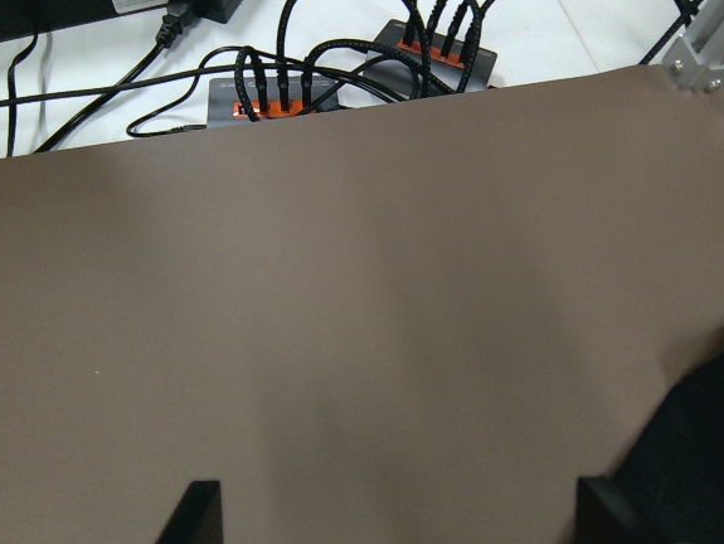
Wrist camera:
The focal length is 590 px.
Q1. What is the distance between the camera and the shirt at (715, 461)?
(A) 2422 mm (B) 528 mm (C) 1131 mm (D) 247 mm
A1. D

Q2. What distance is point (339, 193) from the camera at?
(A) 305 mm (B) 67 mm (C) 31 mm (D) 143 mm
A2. A

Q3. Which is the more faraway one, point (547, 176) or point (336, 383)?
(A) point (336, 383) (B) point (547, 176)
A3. B

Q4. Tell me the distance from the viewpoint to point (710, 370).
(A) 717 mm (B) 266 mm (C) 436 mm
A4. B

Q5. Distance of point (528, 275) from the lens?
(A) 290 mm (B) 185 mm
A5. A

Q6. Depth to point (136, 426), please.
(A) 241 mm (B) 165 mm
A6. A

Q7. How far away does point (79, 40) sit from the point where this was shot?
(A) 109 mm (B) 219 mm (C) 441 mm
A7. C

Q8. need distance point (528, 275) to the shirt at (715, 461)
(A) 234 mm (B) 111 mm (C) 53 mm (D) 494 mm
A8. B

